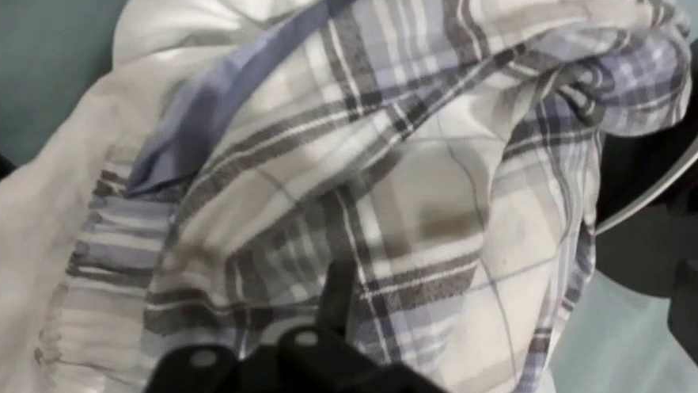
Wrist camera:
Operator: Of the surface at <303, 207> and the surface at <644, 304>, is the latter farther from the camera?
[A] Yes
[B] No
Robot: [A] Yes
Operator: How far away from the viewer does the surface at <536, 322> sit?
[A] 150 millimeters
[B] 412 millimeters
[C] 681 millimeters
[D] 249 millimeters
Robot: [D] 249 millimeters
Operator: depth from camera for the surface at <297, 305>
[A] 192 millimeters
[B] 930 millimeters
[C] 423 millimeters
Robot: [A] 192 millimeters
